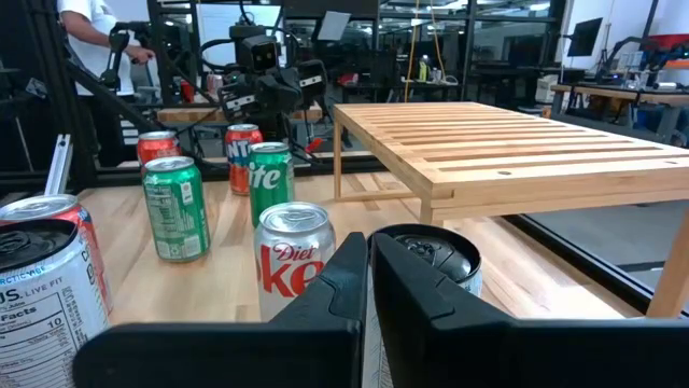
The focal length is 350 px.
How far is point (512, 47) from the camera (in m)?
4.168
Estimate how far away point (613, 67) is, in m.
3.157
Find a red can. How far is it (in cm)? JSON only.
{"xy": [242, 136], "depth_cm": 62.2}
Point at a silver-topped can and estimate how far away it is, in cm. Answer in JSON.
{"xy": [295, 232], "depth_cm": 25.6}
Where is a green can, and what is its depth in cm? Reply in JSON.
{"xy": [173, 188], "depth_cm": 39.9}
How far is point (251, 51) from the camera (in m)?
0.517
